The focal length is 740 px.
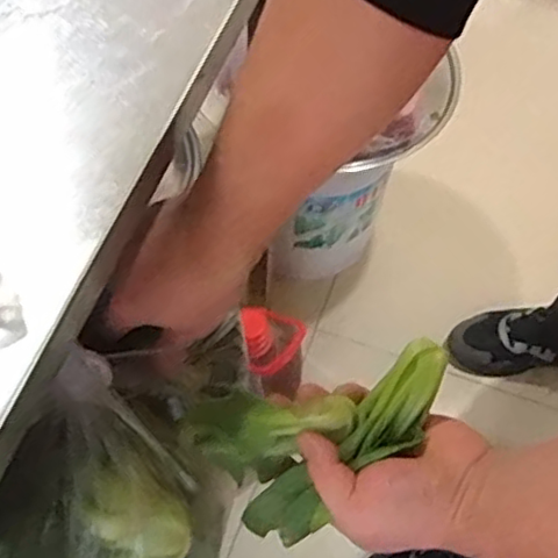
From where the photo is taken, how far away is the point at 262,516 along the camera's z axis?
0.459 metres

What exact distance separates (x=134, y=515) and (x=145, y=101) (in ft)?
0.847

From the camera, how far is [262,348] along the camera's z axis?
3.109 ft

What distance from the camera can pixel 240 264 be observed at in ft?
1.664

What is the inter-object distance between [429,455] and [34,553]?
24.6 cm

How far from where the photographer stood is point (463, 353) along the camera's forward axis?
1.268 m

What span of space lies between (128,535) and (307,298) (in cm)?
87.3

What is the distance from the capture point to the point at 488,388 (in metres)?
1.295

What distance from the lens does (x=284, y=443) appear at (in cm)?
47.4

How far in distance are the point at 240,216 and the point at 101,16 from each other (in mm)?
151

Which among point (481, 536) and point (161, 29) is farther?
point (161, 29)

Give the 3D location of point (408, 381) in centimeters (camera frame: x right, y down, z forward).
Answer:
(8.0, 6.4, 44.8)

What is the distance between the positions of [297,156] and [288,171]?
0.011 meters

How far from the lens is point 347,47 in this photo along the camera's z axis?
414mm

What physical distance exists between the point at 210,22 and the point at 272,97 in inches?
3.57

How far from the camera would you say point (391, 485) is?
418mm

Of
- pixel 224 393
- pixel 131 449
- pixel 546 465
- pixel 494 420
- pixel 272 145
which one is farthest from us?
pixel 494 420

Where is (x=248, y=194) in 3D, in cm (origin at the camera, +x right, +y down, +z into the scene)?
(-1.8, -5.1, 45.6)

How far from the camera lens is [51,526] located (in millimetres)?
448

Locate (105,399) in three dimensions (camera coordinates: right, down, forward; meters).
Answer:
(-0.118, 0.082, 0.500)

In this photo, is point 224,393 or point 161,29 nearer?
point 161,29

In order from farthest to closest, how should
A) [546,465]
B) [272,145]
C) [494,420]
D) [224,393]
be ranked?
[494,420] > [224,393] > [272,145] > [546,465]

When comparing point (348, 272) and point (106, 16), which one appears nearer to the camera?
point (106, 16)
